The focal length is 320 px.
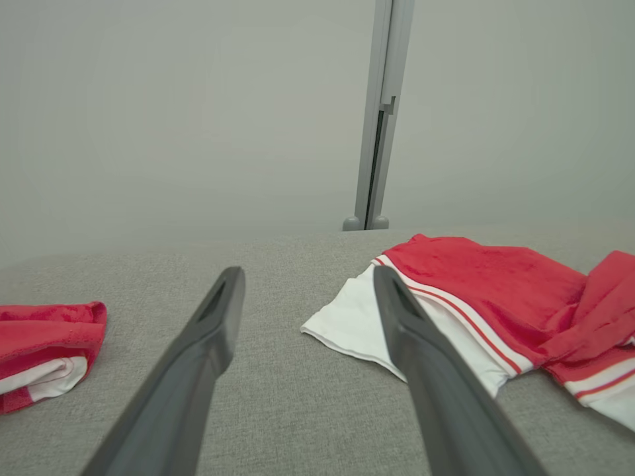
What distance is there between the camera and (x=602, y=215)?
0.902 meters

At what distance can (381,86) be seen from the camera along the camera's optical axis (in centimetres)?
65.9

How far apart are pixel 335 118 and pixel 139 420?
0.677 metres

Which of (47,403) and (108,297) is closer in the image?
(47,403)

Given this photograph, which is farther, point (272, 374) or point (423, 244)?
point (423, 244)

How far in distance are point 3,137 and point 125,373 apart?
2.100ft

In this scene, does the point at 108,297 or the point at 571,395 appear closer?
the point at 571,395

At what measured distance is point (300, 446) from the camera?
0.581 ft

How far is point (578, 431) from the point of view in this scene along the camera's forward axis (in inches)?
7.37

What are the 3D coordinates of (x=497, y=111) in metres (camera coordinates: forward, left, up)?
(0.711, -0.392, 0.276)

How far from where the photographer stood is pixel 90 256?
1.248 ft

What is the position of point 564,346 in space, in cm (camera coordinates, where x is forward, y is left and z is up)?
(21.5, -17.0, -7.4)

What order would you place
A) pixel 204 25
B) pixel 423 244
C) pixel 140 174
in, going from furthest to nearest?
pixel 140 174 → pixel 204 25 → pixel 423 244

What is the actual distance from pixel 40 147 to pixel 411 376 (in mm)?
785

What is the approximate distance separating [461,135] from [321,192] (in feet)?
1.100

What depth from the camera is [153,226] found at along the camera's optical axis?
714 millimetres

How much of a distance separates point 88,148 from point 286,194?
0.394 meters

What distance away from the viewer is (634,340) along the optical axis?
0.761 feet

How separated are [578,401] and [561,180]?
0.815 m

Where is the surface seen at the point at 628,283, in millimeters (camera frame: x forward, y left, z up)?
(237, -237, -35)

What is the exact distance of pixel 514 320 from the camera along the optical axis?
0.777 feet

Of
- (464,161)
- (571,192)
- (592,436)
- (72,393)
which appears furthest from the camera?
(571,192)

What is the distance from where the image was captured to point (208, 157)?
0.664 m
